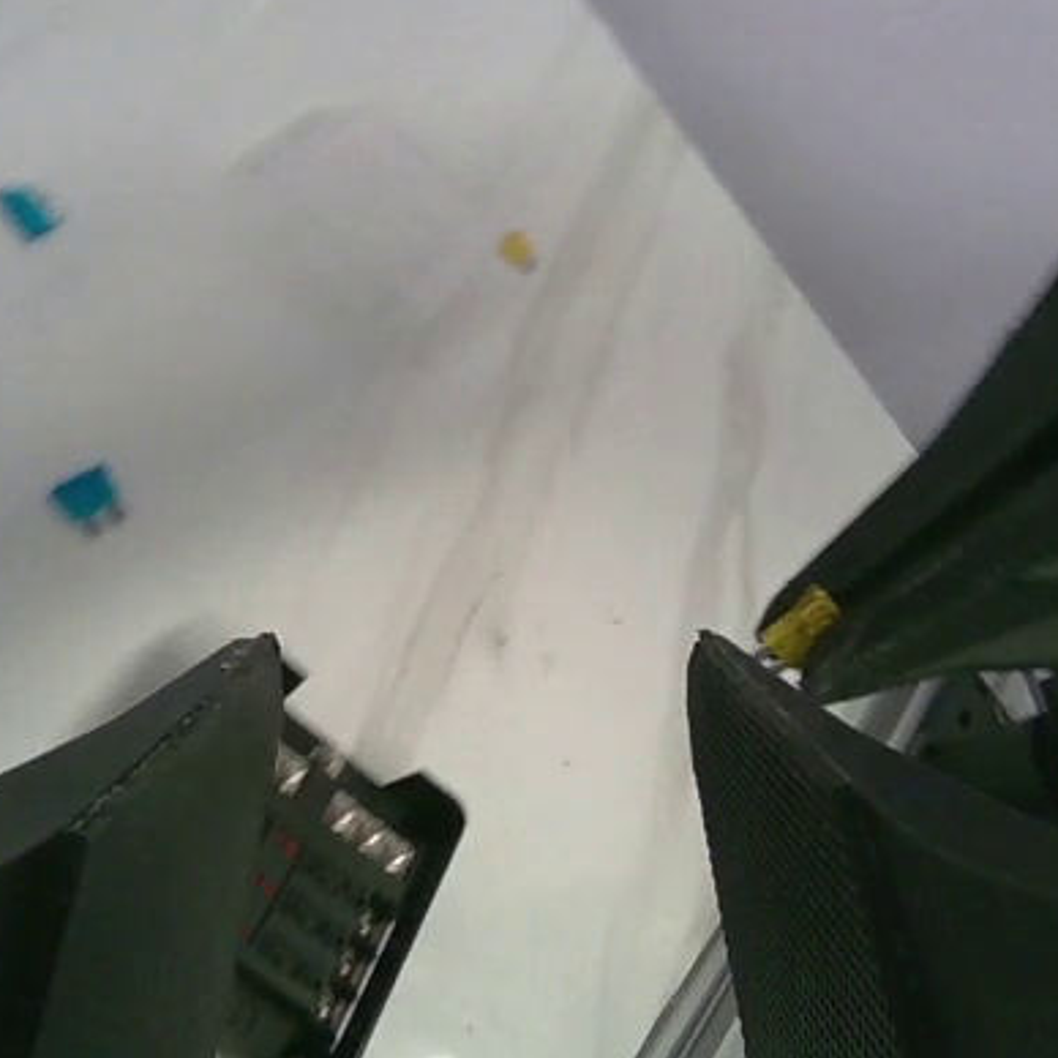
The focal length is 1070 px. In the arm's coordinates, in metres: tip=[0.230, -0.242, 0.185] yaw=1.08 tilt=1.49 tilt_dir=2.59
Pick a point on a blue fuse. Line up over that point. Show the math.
Blue fuse: at (25, 208)
Where the gripper would land: (41, 903)
Gap right in the image ~ -0.056 m
Gap up in the image ~ 0.218 m
Image right, in the arm's axes = (cos(yaw), sin(yaw)) = (cos(1.08), sin(1.08)) = (0.471, 0.882)
Image up, in the arm's axes = (-sin(yaw), cos(yaw)) = (-0.882, 0.471)
Move = gap right * image right + gap up * image up = -0.056 * (0.471, 0.882) + 0.218 * (-0.882, 0.471) = (-0.219, 0.053) m
Target = tip + move = (0.230, -0.242) + (-0.219, 0.053) = (0.011, -0.189) m
Length of the move = sqrt((-0.219)**2 + 0.053**2) = 0.225 m
Already lined up (within 0.02 m)? 0.225 >= 0.02, so no
